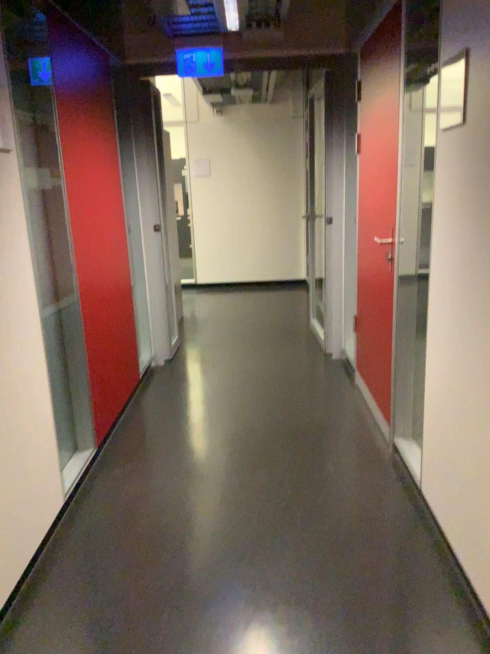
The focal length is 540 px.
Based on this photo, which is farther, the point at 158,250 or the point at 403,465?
the point at 158,250

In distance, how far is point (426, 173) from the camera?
2.32 metres

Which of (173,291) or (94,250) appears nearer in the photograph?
(94,250)

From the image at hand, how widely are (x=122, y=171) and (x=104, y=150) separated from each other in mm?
818

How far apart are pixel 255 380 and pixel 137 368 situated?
34.2 inches

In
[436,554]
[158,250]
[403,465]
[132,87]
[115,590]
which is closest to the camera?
[115,590]

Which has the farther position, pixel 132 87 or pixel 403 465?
pixel 132 87

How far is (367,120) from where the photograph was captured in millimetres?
2912

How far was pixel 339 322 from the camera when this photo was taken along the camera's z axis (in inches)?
156

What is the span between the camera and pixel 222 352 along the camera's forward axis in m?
4.54

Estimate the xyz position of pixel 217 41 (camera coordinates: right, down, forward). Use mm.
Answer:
(-183, -1892, 3686)

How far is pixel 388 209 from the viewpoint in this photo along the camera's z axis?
9.36ft

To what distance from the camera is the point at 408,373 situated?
256 cm

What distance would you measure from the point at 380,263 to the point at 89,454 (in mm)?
1831

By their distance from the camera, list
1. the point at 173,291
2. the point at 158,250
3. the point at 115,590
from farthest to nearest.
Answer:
the point at 173,291 > the point at 158,250 > the point at 115,590

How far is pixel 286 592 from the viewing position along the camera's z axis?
1.84m

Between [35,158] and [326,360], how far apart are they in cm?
264

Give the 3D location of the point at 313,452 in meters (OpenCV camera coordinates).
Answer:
(0.36, 0.68, 2.79)

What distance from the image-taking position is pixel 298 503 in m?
2.35

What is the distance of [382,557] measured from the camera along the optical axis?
6.54 feet

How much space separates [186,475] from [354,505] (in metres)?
0.80

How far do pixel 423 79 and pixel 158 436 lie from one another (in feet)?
7.21

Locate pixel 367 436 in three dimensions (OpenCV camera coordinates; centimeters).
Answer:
(66, 63, 292)
